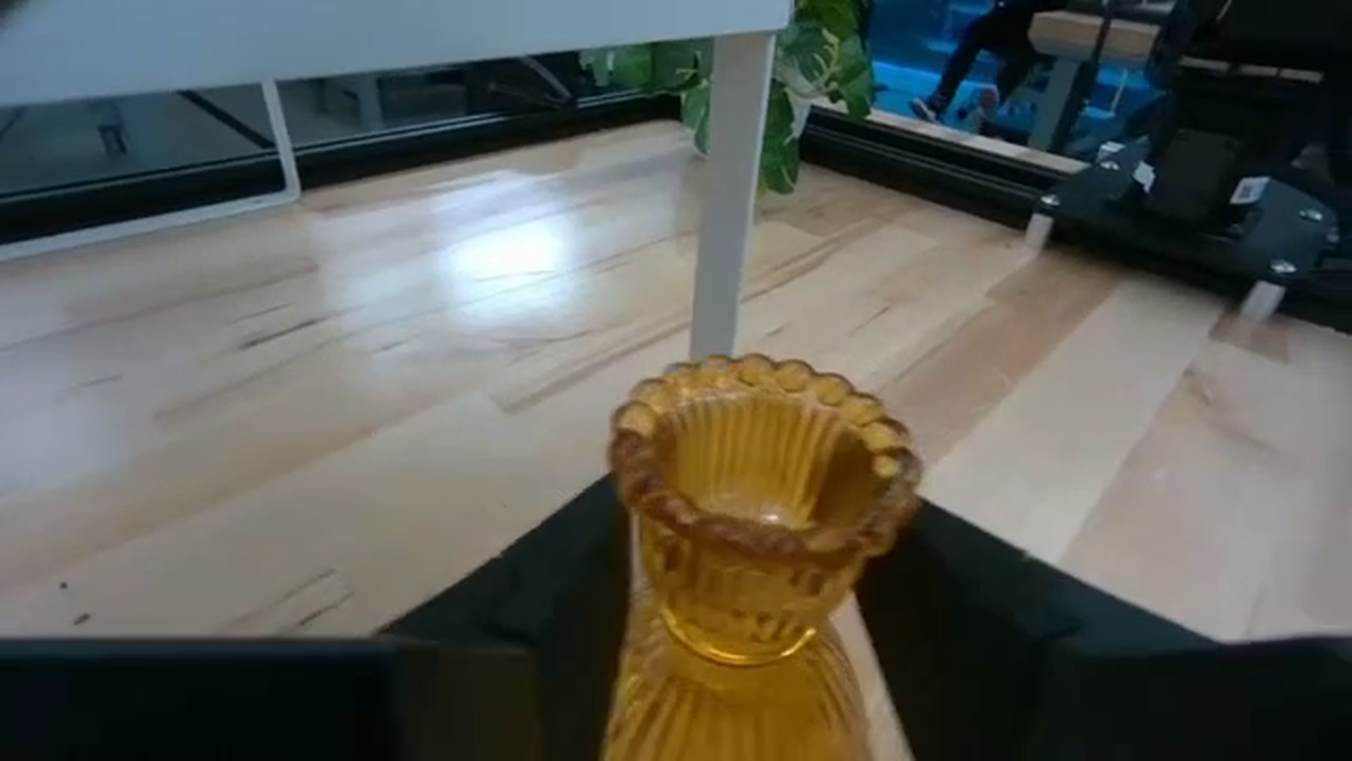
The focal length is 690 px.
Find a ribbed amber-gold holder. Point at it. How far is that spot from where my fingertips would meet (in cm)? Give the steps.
Where the fingertips would meet: pixel (744, 506), depth ≈ 11.0 cm
Ribbed amber-gold holder: pixel (763, 457), depth ≈ 10.7 cm
Ahead = object depth - fingertip depth = 10.7 - 11.0 = -0.3 cm
Right of the fingertips ≈ 0.3 cm
Down from the fingertips ≈ -0.8 cm
Total distance = √(ahead² + right² + down²) = √((-0.3)² + 0.3² + (-0.8)²) = 0.9 cm
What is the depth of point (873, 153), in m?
0.450
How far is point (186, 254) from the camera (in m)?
0.326
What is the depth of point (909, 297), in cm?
33.3
